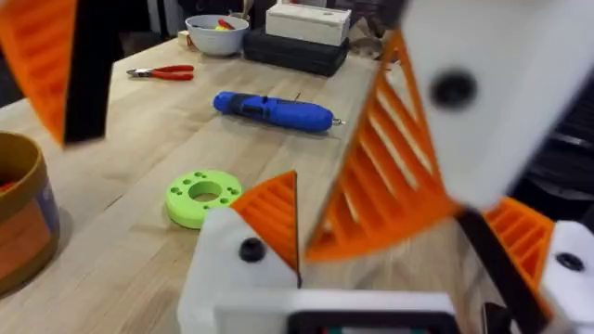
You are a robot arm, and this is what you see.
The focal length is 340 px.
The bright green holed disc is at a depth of 41 cm.
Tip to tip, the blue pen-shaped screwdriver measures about 23 cm.
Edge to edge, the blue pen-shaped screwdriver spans 4 cm.
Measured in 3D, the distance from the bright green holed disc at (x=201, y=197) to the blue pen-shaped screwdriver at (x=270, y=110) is 21 cm.
